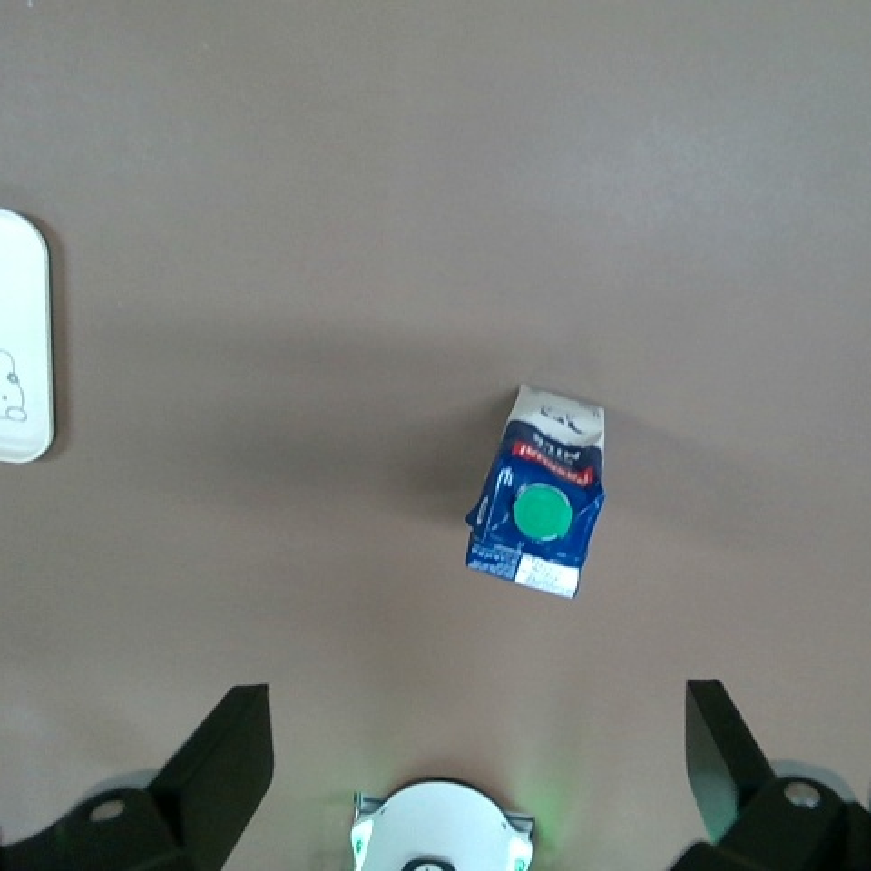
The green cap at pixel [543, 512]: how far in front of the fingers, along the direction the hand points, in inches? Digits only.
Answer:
9.9
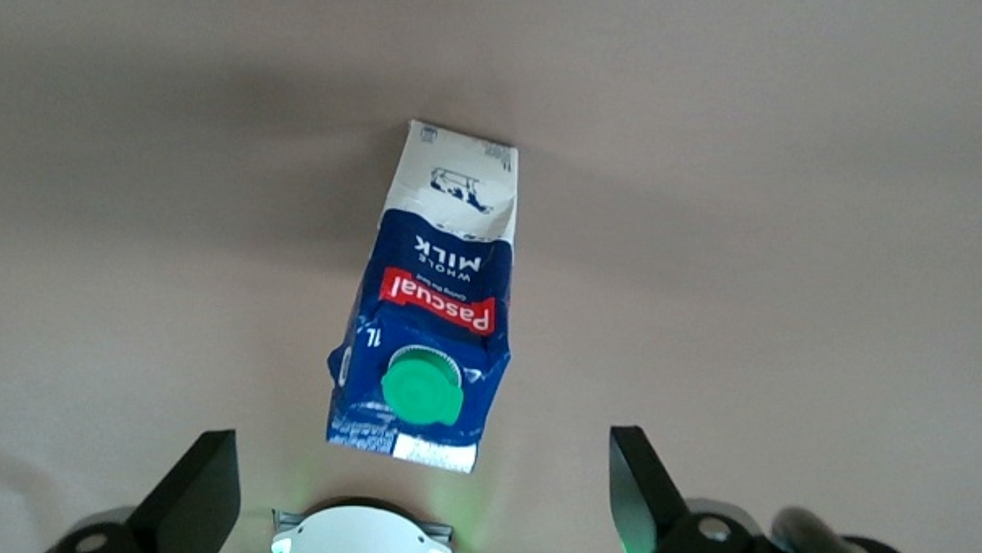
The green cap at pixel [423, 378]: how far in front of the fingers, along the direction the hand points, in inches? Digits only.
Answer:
3.8
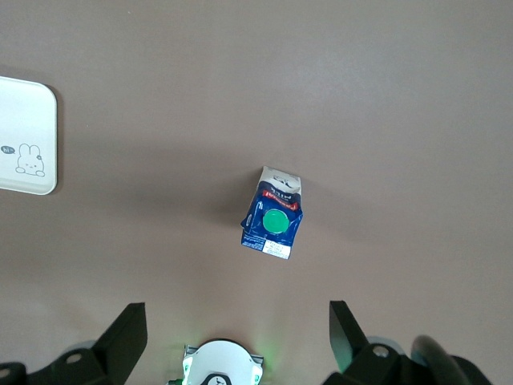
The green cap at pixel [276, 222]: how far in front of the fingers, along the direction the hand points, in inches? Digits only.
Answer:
10.0
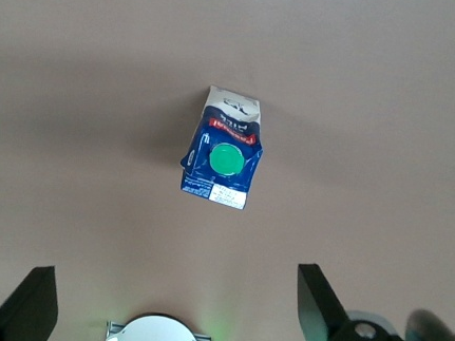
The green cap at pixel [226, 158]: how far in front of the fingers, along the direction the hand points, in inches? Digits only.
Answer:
9.9
